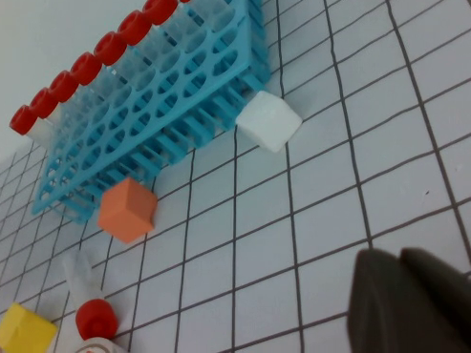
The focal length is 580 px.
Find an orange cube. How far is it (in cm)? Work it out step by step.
Pixel: (128, 207)
Edge pixels: (112, 235), (144, 187)
Apparent size = √((144 − 112)² + (235 − 187)²) = 58 px
Real size ≈ 4.8 cm
Distance = focal length × real size ÷ apparent size = 580 × 4.8 ÷ 58 = 48.0 cm
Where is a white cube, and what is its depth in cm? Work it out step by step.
Pixel: (266, 119)
Edge pixels: (248, 104), (289, 137)
Apparent size = √((289 − 248)² + (137 − 104)²) = 53 px
Real size ≈ 3.9 cm
Distance = focal length × real size ÷ apparent size = 580 × 3.9 ÷ 53 = 42.7 cm
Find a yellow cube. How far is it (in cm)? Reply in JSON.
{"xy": [24, 333], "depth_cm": 48.6}
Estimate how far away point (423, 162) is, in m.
0.332
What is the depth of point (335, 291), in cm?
32.3
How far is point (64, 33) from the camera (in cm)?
71.1
